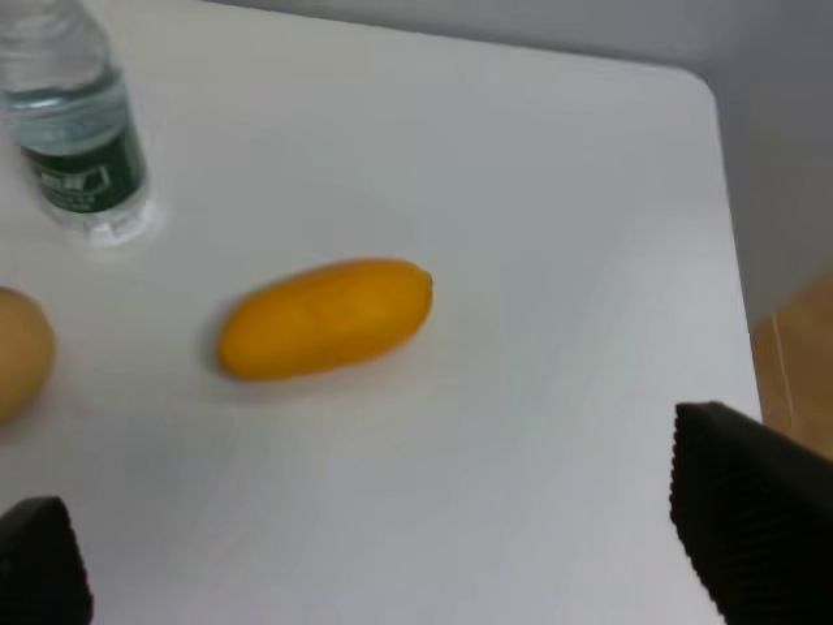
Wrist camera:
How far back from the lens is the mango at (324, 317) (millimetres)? Around 373 mm.
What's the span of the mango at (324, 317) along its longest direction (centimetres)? Roughly 11.1 cm.
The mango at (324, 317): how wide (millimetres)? roughly 50 mm
